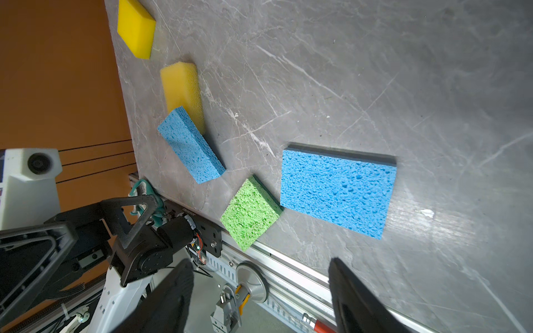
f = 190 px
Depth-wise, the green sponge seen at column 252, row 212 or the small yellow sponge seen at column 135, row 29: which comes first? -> green sponge
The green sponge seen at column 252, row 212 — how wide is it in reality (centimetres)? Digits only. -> 7.0
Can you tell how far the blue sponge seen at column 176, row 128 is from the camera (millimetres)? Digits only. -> 301
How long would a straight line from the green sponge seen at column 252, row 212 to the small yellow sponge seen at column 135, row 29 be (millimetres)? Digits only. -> 371
